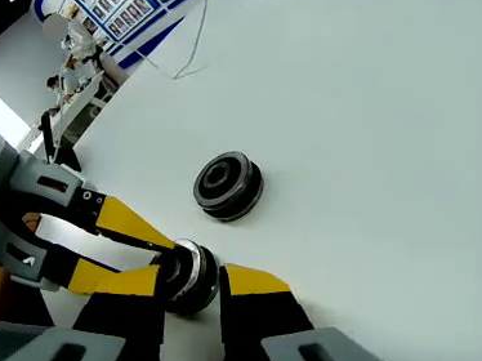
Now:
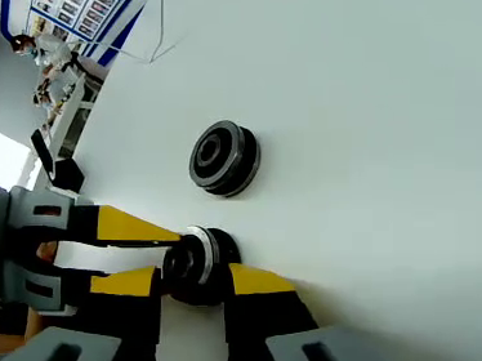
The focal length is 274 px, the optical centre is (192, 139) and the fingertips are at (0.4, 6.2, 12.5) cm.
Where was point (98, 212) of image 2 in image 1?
[104, 200]
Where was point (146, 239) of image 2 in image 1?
[142, 238]
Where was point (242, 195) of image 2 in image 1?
[238, 222]
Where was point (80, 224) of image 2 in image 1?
[81, 207]
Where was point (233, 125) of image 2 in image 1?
[245, 158]
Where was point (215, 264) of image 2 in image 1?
[200, 276]
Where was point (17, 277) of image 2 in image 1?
[0, 236]
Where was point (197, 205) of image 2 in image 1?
[193, 221]
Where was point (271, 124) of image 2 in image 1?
[277, 163]
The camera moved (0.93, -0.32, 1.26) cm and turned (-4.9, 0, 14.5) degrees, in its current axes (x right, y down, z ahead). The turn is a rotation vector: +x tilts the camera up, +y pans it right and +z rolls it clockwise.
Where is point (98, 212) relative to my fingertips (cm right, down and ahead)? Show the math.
Match in image 1: (104, 200)
Lens distortion: too large to triangulate
Depth by eye ≈ 14.2 cm
Right of the camera ≈ -5.2 cm
Down from the camera ≈ 4.1 cm
From the fingertips = (right, down, depth) - fingertips = (-5.2, 4.1, 14.2) - (0.4, 6.2, 12.5) = (-5.6, -2.1, 1.7) cm
Between the fingers? no
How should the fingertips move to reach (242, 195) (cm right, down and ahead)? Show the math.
Match in image 1: (238, 222)
Lens distortion: too large to triangulate
Depth by eye ≈ 14.6 cm
Right of the camera ≈ 2.8 cm
Down from the camera ≈ 3.1 cm
From the fingertips = (right, down, depth) - fingertips = (2.8, 3.1, 14.6) - (0.4, 6.2, 12.5) = (2.4, -3.1, 2.1) cm
Between the fingers? no
